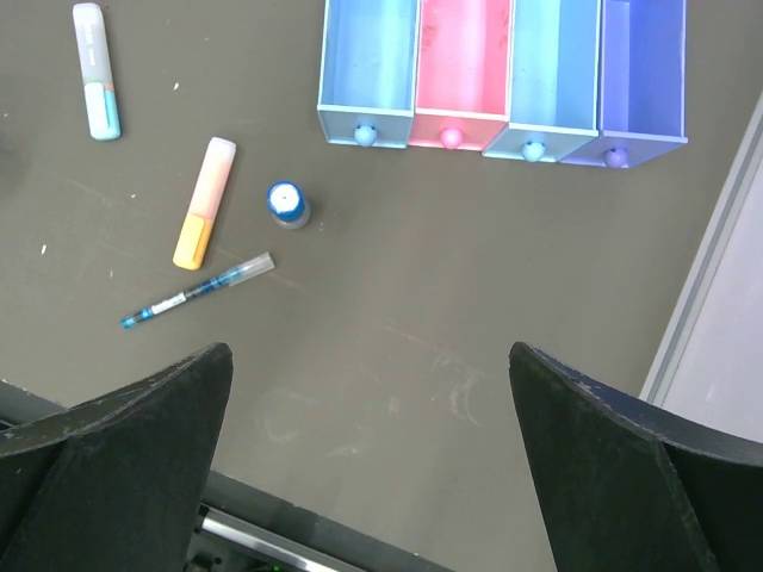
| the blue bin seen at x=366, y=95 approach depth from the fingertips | 13 in. |
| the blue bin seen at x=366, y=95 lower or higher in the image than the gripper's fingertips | Higher. |
